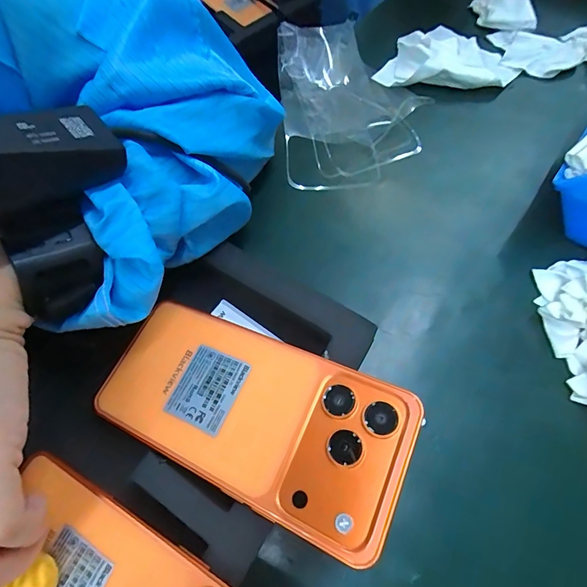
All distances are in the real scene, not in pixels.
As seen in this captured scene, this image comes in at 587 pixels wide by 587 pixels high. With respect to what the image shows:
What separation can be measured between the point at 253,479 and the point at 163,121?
18.4 cm

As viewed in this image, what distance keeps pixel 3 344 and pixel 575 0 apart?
1.692 feet

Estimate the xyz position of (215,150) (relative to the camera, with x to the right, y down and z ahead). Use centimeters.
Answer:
(-4.5, -8.1, 21.8)

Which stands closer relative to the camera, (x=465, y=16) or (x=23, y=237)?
(x=23, y=237)

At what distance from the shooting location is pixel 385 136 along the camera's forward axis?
317mm

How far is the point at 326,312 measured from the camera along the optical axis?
0.733 ft

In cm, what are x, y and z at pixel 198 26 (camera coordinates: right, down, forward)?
(-5.6, -15.7, 22.4)

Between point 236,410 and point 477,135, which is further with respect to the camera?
point 477,135

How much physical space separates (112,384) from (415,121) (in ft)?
0.99

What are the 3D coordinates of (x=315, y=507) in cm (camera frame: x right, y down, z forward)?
(0.9, 9.2, 17.1)

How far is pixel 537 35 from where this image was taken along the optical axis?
351mm

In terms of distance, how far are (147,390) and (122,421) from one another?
2.0cm

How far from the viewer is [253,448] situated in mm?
189

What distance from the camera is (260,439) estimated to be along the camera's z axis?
0.626 feet

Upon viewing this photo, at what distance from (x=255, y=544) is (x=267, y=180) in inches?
9.08

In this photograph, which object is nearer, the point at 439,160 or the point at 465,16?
the point at 439,160

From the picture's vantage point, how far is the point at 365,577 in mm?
202

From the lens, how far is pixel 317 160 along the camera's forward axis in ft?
1.01

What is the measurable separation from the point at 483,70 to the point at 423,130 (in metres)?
0.07

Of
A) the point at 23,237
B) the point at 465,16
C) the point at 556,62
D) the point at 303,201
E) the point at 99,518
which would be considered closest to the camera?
the point at 23,237

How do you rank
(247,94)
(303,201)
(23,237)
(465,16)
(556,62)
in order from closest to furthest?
(23,237) → (247,94) → (303,201) → (556,62) → (465,16)

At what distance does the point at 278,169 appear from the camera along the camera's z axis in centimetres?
29.2

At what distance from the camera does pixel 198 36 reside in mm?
225
